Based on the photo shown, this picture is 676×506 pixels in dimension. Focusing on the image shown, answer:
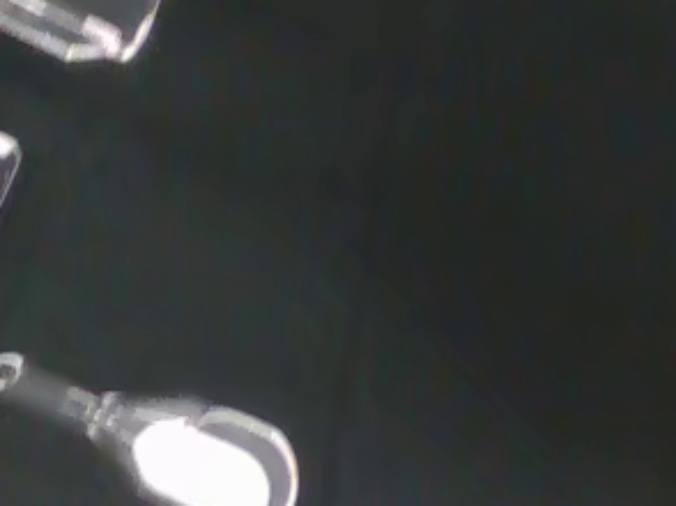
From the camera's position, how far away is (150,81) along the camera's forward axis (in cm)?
51.7

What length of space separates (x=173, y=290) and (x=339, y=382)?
68 millimetres

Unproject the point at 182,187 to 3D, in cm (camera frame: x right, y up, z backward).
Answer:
(-5.6, 2.4, -50.4)

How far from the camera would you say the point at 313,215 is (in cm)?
52.7

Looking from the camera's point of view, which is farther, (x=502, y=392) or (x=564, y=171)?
(x=564, y=171)

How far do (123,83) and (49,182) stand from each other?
0.176 ft

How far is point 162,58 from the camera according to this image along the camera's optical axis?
52.3cm

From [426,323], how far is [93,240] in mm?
132

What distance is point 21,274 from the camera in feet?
1.508

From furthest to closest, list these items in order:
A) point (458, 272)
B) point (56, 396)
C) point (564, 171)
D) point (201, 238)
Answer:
point (564, 171) → point (458, 272) → point (201, 238) → point (56, 396)

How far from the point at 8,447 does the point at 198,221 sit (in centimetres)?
11.1

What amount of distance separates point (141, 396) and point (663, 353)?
0.758ft

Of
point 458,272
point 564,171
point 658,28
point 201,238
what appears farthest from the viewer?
point 658,28

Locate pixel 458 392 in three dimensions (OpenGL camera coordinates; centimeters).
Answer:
(4.4, -5.1, -52.5)

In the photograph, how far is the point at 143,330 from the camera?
47.2 cm

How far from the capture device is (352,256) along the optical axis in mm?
528

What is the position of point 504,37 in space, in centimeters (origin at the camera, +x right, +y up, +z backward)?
(7.4, 9.5, -61.8)

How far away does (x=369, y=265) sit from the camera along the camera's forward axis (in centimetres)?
52.9

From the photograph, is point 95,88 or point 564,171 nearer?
point 95,88

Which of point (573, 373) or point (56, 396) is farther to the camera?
point (573, 373)

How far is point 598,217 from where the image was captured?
1.965 ft

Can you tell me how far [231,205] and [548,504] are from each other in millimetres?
159

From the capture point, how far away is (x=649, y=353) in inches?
22.80
